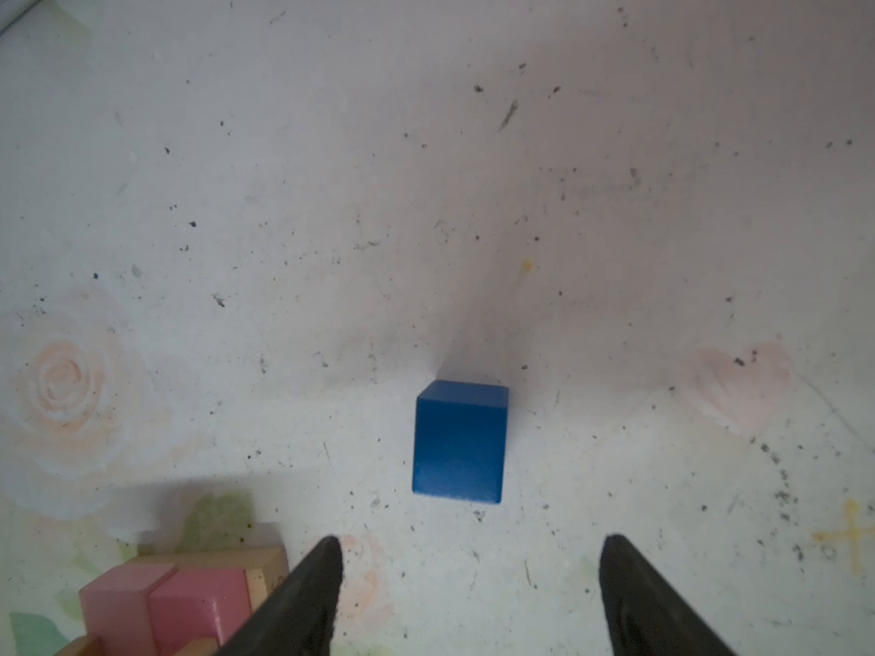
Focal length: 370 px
(1) How far apart are the fingertips and the blue block (centimetres)? Roughly is fine.
Solution: 3 cm
